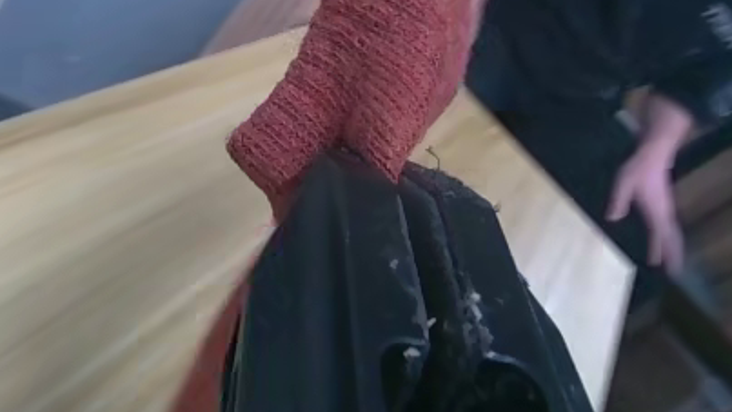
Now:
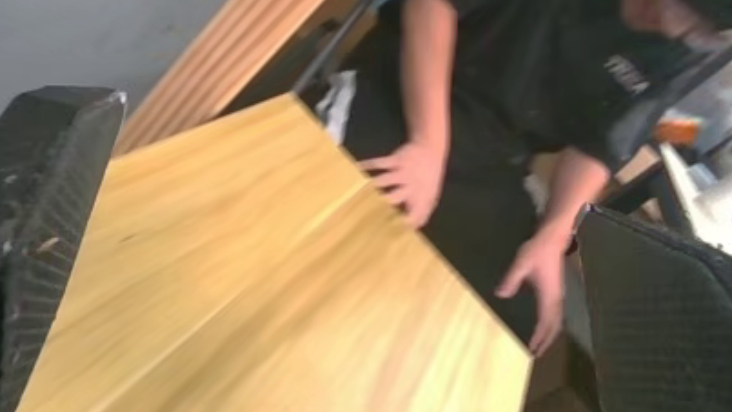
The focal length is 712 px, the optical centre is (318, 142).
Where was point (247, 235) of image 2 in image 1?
hidden
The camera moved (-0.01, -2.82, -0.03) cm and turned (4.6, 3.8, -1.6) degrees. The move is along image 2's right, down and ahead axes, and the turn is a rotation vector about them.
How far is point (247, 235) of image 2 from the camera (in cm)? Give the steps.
Match in image 1: hidden, so can't triangulate
Depth ≈ 41.4 cm
